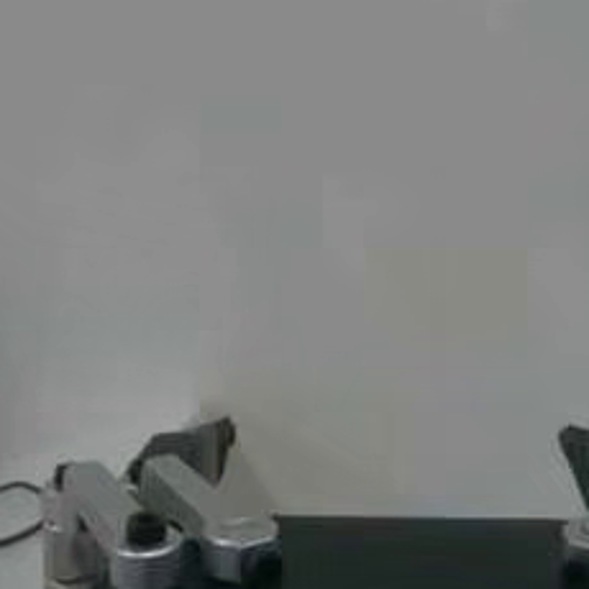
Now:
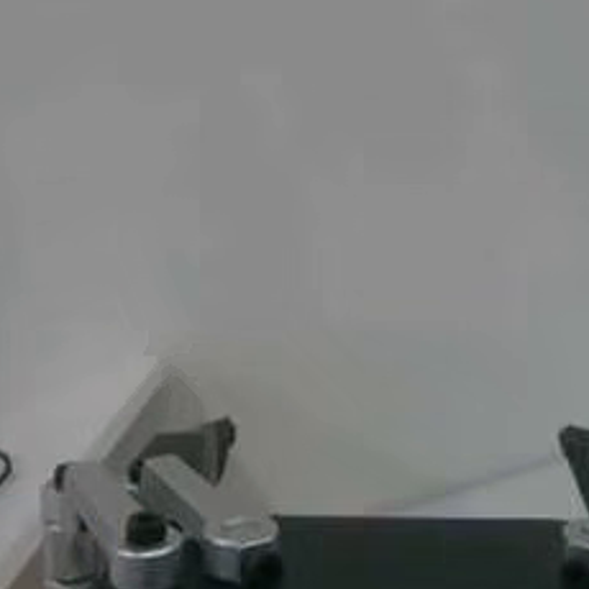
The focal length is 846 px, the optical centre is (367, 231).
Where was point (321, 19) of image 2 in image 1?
[374, 70]
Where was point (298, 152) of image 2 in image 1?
[347, 200]
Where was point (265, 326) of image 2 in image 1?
[307, 372]
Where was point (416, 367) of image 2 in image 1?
[458, 419]
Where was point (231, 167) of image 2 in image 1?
[280, 213]
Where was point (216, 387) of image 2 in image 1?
[256, 432]
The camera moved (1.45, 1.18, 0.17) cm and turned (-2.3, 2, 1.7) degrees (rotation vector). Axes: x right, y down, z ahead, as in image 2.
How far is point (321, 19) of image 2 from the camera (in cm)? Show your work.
Same point in image 1: (374, 70)
Lens distortion: small
Corrected for the turn = (374, 70) rotated by (2.3, -2, -1.7) degrees = (339, 35)
Shift in x = 339 - 321 = 18 px
Pixels from centre = 339 - 367 = -28 px
Depth = (focal length * move right - pixels from centre * move ahead) / shift = (846 * 1.45 - (-28) * 0.17) / 18 = (1226.7 - (-4.76)) / 18 = 1231.46 / 18 = 68.4 cm
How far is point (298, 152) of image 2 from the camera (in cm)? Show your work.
Same point in image 1: (347, 200)
Lens distortion: small
Corrected for the turn = (347, 200) rotated by (2.3, -2, -1.7) degrees = (316, 167)
Shift in x = 316 - 298 = 18 px
Pixels from centre = 316 - 367 = -51 px
Depth = (focal length * move right - pixels from centre * move ahead) / shift = (846 * 1.45 - (-51) * 0.17) / 18 = (1226.7 - (-8.67)) / 18 = 1235.37 / 18 = 68.6 cm
